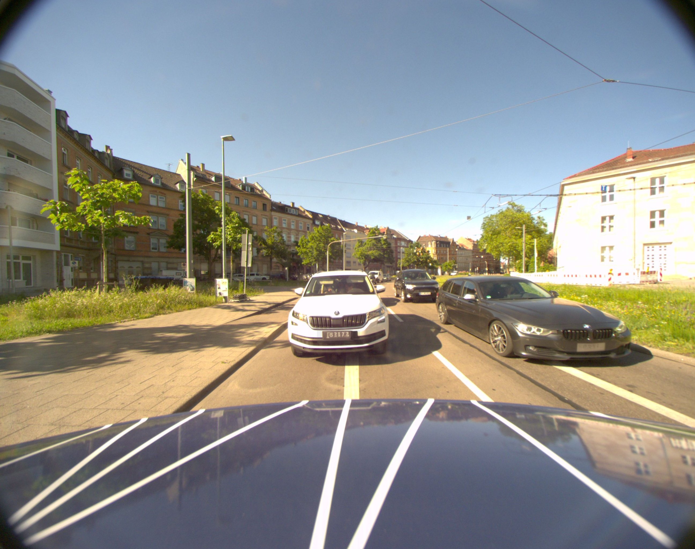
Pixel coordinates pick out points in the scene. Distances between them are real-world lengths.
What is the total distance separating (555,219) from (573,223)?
2928 centimetres

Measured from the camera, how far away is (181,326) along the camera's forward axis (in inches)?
297

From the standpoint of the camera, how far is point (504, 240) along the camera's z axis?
5320 cm

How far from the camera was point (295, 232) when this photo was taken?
61546 mm

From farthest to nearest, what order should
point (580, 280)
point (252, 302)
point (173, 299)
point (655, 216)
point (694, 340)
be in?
point (655, 216) > point (580, 280) > point (252, 302) > point (173, 299) > point (694, 340)

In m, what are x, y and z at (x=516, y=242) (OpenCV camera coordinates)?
(37.24, -7.82, 54.40)

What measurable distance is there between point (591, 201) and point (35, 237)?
57.1m

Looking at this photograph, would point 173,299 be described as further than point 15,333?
Yes

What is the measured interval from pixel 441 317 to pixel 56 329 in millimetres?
10546

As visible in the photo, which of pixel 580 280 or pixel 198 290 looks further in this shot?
pixel 580 280

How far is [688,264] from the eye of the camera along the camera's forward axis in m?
24.8

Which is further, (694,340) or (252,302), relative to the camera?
(252,302)

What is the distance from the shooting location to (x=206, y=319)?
28.8ft

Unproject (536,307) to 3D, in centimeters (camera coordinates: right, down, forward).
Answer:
(364, 58, 473)

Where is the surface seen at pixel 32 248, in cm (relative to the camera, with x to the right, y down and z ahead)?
(-2722, -249, 2098)

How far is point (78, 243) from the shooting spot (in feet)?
88.3

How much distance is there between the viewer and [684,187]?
24882mm

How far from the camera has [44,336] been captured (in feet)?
19.3

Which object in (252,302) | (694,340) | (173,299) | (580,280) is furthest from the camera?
(580,280)

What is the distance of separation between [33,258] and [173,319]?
27.4 metres

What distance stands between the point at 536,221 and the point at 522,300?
212 feet

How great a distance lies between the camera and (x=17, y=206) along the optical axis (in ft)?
65.4

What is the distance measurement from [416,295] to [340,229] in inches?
2604
